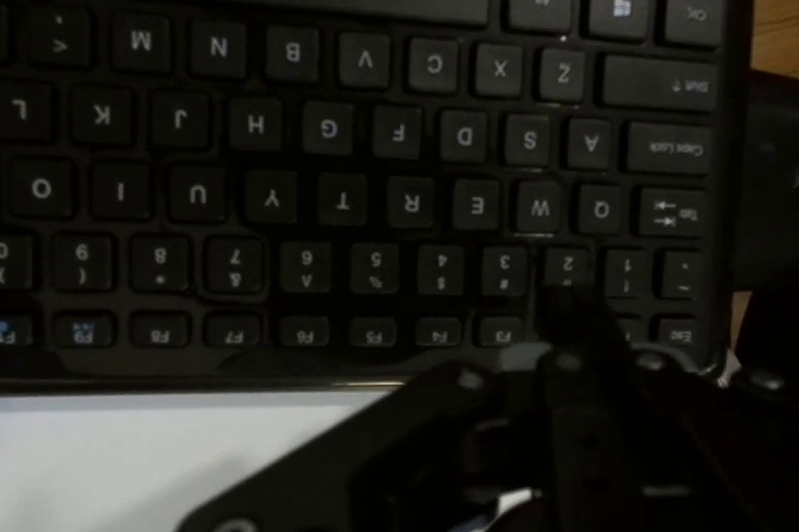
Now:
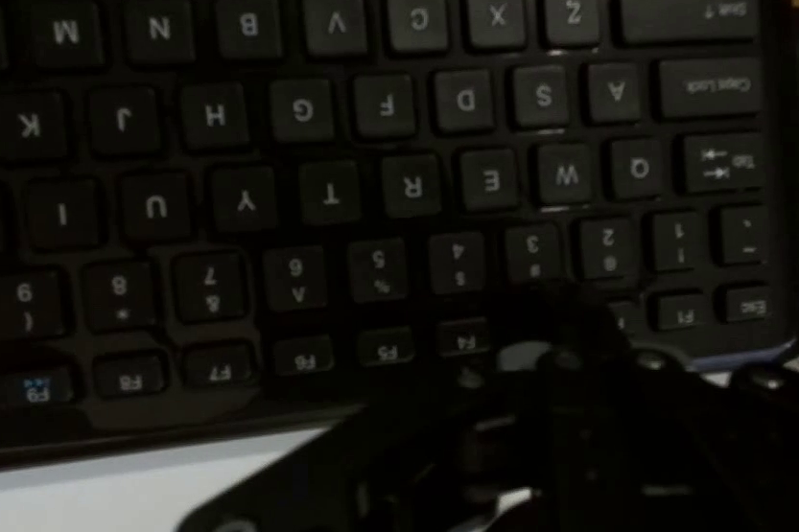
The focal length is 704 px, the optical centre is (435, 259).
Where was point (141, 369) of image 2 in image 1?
[170, 326]
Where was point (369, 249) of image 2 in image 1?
[369, 250]
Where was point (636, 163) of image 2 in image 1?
[599, 205]
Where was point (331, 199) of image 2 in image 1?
[343, 205]
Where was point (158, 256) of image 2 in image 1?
[194, 235]
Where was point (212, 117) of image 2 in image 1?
[253, 125]
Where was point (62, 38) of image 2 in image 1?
[137, 45]
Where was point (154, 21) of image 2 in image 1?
[215, 40]
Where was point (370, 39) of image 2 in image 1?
[391, 76]
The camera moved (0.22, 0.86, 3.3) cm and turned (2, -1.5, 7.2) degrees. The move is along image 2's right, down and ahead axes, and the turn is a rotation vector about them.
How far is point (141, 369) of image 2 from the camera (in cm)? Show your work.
Match in image 1: (170, 326)
Lens distortion: small
Without the rotation = (170, 326) rotated by (-2, 1.5, -7.2) degrees = (202, 382)
Parallax in x = 202 - 141 = 61 px
Pixels from centre = 202 - 435 = -233 px
Depth = (focal length · move right - pixels from centre · move ahead) / parallax = (704 · 0.22 - (-233) · 3.3) / 61 = (154.88 - (-768.9)) / 61 = 923.78 / 61 = 15.1 cm
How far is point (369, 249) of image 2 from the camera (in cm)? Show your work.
Match in image 1: (369, 250)
Lens distortion: small
Without the rotation = (369, 250) rotated by (-2, 1.5, -7.2) degrees = (388, 282)
Parallax in y = 282 - 249 = 33 px
Pixels from centre = 282 - 259 = 23 px
Depth = (focal length · move down - pixels from centre · move ahead) / parallax = (704 · 0.86 - 23 · 3.3) / 33 = (605.44 - 75.9) / 33 = 529.54 / 33 = 16.0 cm
